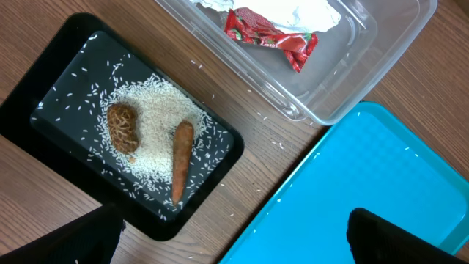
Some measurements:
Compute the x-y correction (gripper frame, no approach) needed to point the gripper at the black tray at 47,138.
26.1 centimeters to the left, 7.9 centimeters down
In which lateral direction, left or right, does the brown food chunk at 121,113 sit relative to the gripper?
left
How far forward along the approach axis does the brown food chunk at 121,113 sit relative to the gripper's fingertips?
21.7 centimeters
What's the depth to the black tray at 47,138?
32.8 centimeters
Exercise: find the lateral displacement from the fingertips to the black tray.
26.1 centimeters to the left
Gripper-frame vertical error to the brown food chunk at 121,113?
4.1 centimeters down
